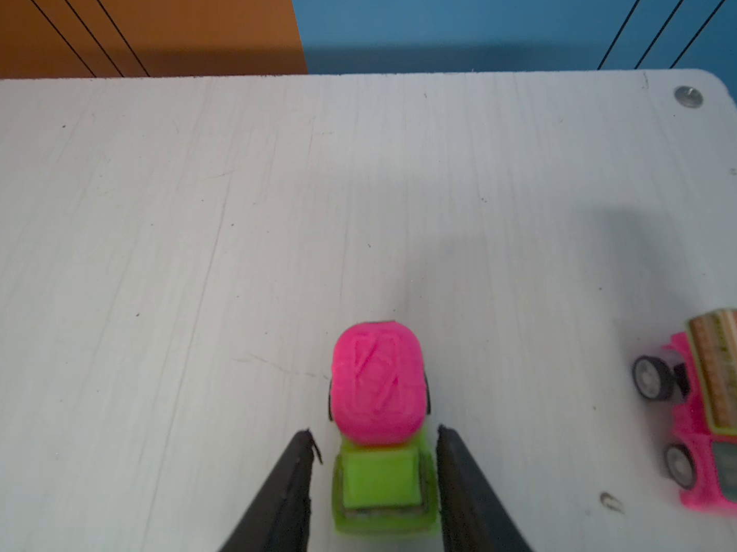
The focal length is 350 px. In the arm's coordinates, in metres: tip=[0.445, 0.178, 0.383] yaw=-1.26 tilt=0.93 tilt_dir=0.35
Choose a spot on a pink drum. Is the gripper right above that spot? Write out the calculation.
Pink drum: at (379, 394)
Where the gripper would land: (371, 447)
Gap right in the picture ≈ 0.003 m
Gap up in the picture ≈ 0.012 m
Picture right, in the arm's axes = (cos(yaw), sin(yaw)) = (cos(-1.26), sin(-1.26)) = (0.306, -0.952)
Picture up, in the arm's axes = (-sin(yaw), cos(yaw)) = (0.952, 0.306)
Move = gap right × picture right + gap up × picture up = 0.003 × (0.306, -0.952) + 0.012 × (0.952, 0.306) = (0.012, 0.001) m
Goal = tip + move = (0.445, 0.178) + (0.012, 0.001) = (0.457, 0.179) m
Length of the move = √(0.012² + 0.001²) = 0.012 m
Lined up (within 0.02 m)? 0.012 < 0.02, so yes
